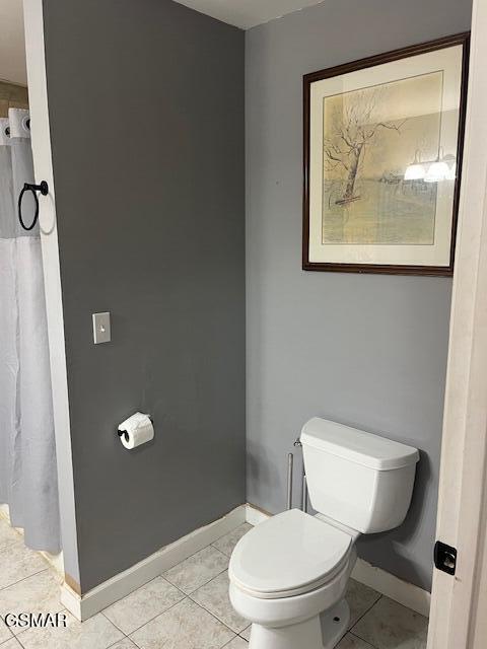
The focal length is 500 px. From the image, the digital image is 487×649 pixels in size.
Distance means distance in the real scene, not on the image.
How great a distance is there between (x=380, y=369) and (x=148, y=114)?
135cm

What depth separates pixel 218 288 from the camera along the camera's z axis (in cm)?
230

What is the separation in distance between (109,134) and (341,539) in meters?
1.69

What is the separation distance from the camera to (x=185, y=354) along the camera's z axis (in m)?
2.20

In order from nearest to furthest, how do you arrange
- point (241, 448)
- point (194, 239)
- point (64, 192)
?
point (64, 192) < point (194, 239) < point (241, 448)

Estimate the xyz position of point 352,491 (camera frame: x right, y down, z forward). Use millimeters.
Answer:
(406, 621, 1852)

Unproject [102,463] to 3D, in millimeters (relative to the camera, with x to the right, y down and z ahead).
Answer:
(-551, 547, 1948)

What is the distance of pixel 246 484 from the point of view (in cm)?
262

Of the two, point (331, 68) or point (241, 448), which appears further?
point (241, 448)

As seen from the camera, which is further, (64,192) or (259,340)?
(259,340)

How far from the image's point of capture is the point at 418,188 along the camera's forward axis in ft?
5.81

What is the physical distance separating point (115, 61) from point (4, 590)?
216cm

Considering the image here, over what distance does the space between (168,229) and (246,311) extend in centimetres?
60

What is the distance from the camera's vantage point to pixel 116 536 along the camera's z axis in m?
2.04

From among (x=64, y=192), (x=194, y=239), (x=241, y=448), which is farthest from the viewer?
(x=241, y=448)

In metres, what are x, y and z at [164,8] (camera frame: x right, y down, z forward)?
(-0.30, -1.22, 1.92)

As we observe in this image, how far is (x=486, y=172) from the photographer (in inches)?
29.0

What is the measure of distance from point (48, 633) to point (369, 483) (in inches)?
52.3

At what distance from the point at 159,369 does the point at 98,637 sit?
102 centimetres

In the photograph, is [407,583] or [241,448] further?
[241,448]

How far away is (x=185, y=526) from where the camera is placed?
2.33m

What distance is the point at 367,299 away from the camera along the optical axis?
77.5 inches

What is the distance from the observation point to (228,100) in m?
2.21
